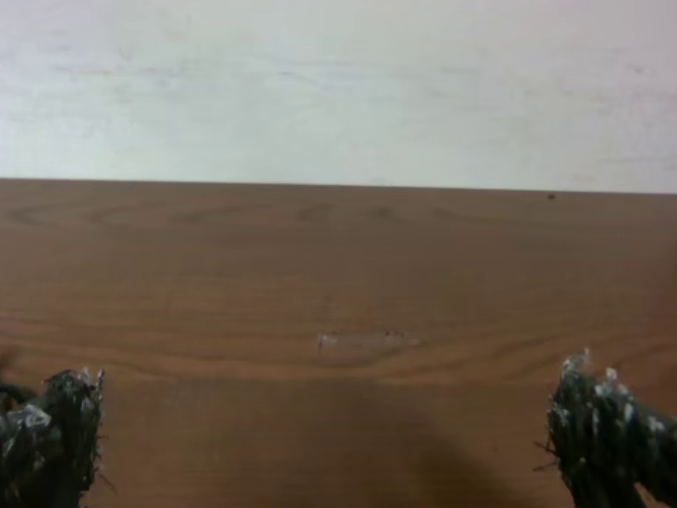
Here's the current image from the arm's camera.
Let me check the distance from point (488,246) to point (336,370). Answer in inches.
10.0 inches

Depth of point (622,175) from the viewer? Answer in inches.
25.0 inches

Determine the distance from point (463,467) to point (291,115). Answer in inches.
17.3 inches

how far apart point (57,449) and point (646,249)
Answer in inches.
23.2 inches

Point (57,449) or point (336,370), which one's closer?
point (57,449)

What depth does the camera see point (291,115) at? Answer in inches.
22.3 inches

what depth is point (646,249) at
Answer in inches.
20.5 inches

